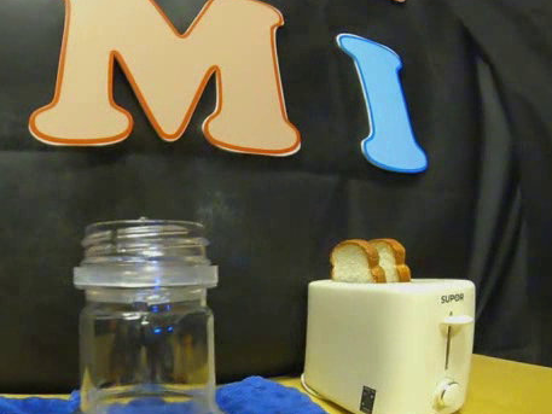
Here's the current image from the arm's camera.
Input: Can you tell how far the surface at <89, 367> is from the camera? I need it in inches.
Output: about 3.4 inches
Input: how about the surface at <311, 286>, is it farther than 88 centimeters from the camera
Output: no
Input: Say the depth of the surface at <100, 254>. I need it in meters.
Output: about 0.091 meters
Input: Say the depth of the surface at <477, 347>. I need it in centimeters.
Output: about 59.7 centimeters
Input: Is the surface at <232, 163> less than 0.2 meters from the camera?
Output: no
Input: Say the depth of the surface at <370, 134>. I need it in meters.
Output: about 0.600 meters
